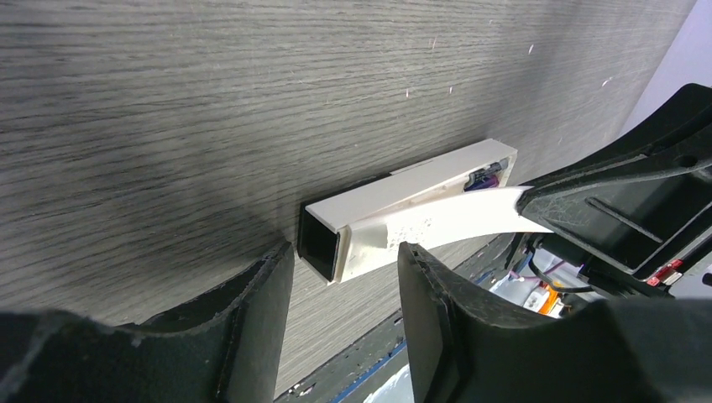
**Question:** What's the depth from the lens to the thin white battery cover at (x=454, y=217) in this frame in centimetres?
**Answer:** 17.4 cm

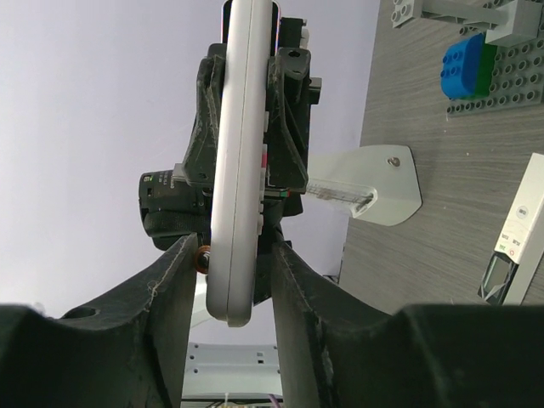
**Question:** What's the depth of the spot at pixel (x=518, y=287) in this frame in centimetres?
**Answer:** 36.7 cm

